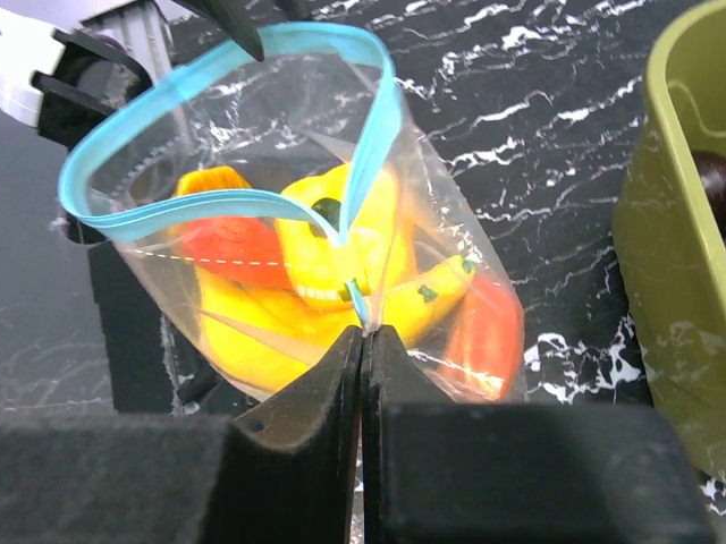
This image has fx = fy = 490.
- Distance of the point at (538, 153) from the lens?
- about 44.4 centimetres
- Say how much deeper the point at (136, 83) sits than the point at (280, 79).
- about 16.0 centimetres
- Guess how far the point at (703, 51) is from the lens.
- about 28.2 centimetres
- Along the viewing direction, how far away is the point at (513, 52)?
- about 50.8 centimetres
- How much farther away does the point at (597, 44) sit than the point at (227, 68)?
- about 24.7 centimetres
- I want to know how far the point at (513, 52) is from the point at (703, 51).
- about 25.0 centimetres
